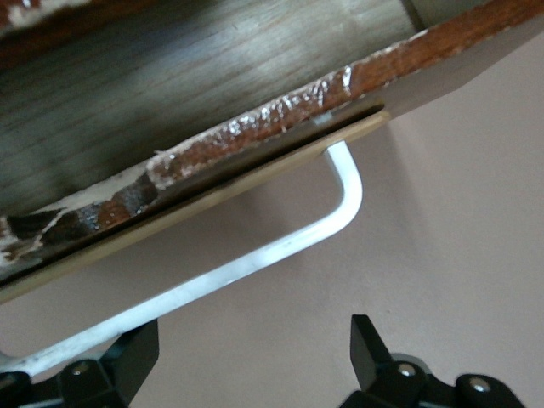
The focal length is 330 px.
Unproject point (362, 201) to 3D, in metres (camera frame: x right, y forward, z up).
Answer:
(0.075, 0.280, 0.005)

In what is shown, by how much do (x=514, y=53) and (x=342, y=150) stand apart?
27.5cm

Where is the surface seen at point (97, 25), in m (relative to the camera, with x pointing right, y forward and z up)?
(-0.044, 0.081, 0.045)

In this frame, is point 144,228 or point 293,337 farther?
point 293,337

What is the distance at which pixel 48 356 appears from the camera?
119 millimetres

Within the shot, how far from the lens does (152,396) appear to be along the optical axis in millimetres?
270

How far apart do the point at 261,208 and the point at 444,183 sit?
6.21 inches

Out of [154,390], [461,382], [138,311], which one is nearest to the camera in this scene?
[461,382]

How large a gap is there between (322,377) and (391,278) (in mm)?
100

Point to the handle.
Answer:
[256,254]

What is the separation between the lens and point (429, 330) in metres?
0.27

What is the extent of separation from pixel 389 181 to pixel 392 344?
137 mm

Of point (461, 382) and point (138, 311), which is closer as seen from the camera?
point (461, 382)

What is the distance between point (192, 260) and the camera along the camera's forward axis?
27.7 centimetres

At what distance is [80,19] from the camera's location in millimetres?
76

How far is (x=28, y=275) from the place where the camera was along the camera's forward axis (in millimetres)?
120

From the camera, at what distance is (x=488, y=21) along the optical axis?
3.23 inches

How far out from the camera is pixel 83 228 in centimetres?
9.3
